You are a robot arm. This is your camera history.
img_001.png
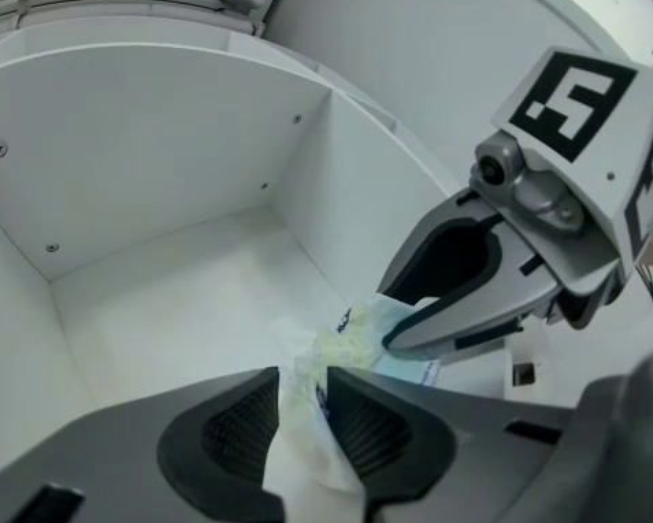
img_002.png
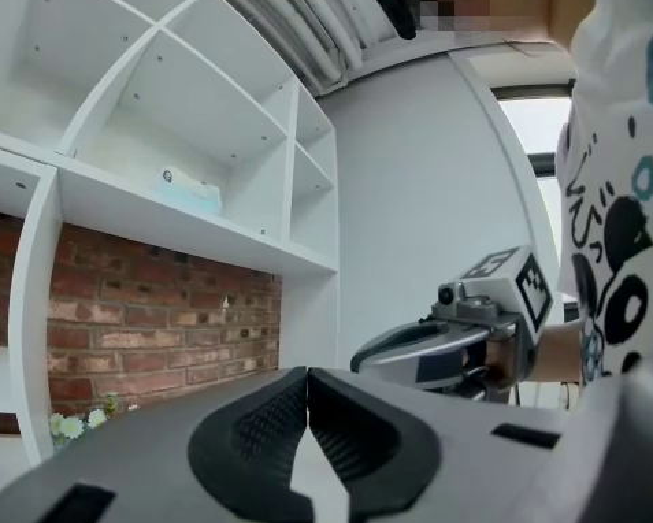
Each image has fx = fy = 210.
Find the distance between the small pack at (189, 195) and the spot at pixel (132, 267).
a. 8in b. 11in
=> b. 11in
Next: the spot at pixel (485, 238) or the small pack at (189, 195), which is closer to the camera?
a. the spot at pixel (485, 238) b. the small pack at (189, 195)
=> b. the small pack at (189, 195)
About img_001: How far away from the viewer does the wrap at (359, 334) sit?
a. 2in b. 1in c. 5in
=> c. 5in
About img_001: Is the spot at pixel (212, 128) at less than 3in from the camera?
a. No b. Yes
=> a. No
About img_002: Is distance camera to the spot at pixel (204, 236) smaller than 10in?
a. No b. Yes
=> a. No
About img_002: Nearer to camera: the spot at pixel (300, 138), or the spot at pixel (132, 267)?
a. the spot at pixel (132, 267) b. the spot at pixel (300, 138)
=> a. the spot at pixel (132, 267)
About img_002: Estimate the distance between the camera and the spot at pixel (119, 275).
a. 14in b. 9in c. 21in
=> a. 14in
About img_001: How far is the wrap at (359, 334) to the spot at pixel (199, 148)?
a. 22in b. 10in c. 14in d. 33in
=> b. 10in
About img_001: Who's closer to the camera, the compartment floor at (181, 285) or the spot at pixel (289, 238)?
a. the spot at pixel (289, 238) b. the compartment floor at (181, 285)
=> b. the compartment floor at (181, 285)
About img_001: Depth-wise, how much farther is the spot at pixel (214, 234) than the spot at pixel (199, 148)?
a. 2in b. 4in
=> b. 4in
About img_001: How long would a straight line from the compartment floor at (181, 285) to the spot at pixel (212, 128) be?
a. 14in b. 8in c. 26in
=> b. 8in
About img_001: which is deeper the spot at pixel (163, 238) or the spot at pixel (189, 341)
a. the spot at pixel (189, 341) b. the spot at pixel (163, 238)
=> b. the spot at pixel (163, 238)
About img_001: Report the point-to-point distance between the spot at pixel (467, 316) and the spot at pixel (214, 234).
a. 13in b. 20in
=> a. 13in
